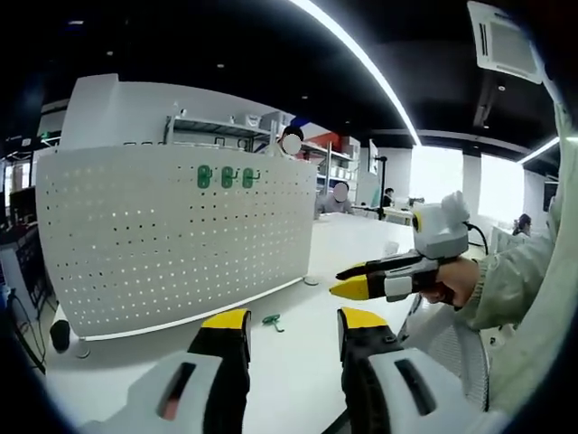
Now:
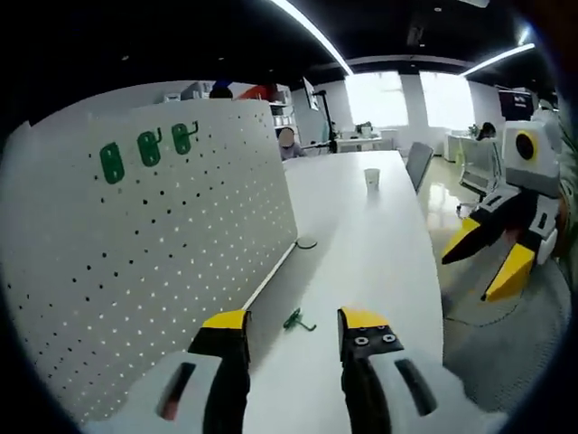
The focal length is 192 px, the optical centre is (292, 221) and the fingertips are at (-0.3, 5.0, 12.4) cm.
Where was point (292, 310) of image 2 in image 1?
[275, 316]
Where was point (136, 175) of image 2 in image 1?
[215, 189]
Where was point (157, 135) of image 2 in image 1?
[235, 171]
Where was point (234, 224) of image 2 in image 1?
[261, 244]
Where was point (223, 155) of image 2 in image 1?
[271, 197]
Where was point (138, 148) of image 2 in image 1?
[221, 174]
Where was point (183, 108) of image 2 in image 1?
[255, 159]
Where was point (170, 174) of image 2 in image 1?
[234, 196]
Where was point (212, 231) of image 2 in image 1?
[246, 241]
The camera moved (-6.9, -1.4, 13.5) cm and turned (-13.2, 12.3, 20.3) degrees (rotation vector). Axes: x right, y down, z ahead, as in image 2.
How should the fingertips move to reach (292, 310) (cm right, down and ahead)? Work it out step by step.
In image 1: (275, 316)
Lens distortion: too large to triangulate
Depth ≈ 31.4 cm
Right of the camera ≈ 0.1 cm
Down from the camera ≈ 15.8 cm
From the fingertips = (right, down, depth) - fingertips = (0.1, 15.8, 31.4) - (-0.3, 5.0, 12.4) = (0.4, 10.8, 19.0) cm
Between the fingers? no
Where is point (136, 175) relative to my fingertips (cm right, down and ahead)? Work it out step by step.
In image 1: (215, 189)
Lens distortion: too large to triangulate
Depth ≈ 15.9 cm
Right of the camera ≈ -17.5 cm
Down from the camera ≈ -5.1 cm
From the fingertips = (right, down, depth) - fingertips = (-17.5, -5.1, 15.9) - (-0.3, 5.0, 12.4) = (-17.2, -10.1, 3.5) cm
Between the fingers? no
